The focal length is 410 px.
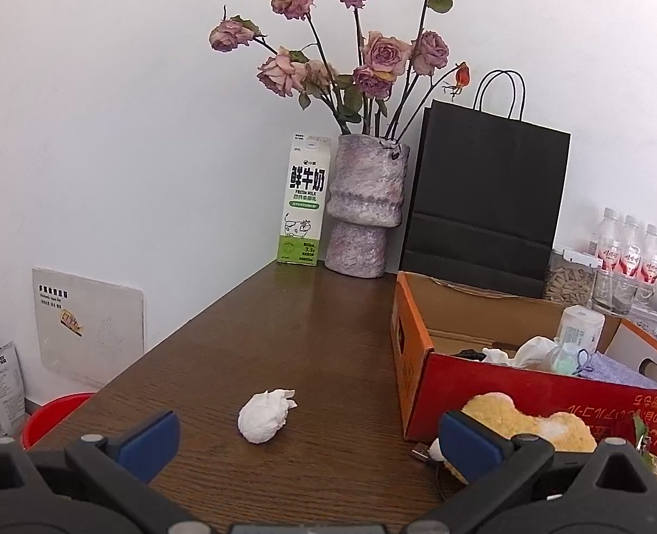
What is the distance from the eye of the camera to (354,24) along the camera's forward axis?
710 millimetres

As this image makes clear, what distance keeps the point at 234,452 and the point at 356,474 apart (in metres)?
0.078

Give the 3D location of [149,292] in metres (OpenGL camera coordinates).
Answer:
(-0.424, -0.053, -0.901)

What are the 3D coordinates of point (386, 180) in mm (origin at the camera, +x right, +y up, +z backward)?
(94, 142, -652)

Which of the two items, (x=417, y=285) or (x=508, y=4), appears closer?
(x=417, y=285)

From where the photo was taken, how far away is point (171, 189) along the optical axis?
0.842 metres

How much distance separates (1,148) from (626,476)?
4.639 feet

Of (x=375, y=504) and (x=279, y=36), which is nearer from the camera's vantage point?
(x=375, y=504)

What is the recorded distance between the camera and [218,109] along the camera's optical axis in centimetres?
79.0

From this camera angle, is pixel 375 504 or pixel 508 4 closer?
pixel 375 504

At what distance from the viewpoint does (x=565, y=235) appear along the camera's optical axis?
71.8cm

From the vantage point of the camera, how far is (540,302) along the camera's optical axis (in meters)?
0.449

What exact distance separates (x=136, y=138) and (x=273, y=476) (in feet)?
2.794

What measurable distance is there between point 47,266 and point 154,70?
610 millimetres

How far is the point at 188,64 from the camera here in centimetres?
77.9

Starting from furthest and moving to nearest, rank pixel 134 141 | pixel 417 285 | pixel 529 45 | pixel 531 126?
pixel 134 141 → pixel 529 45 → pixel 531 126 → pixel 417 285

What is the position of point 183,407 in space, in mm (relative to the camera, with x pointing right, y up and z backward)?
(-103, -98, -265)

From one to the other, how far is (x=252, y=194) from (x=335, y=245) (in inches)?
8.91

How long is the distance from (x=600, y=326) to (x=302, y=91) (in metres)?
0.515

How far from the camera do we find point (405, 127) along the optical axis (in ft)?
2.364

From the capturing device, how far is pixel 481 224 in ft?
2.110

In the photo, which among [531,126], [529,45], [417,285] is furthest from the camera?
[529,45]

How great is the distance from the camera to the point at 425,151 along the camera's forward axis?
25.23 inches
